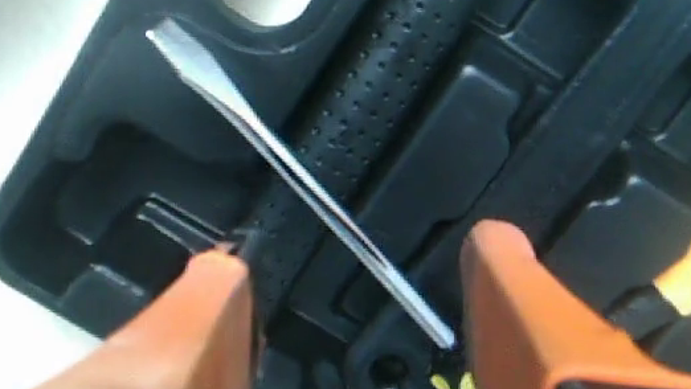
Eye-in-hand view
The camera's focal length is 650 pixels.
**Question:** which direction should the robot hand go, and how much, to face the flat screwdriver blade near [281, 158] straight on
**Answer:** left by 1.8 cm, up by 1.2 cm

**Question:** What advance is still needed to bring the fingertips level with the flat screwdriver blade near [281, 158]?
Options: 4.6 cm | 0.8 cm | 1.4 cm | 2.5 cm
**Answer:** 2.5 cm

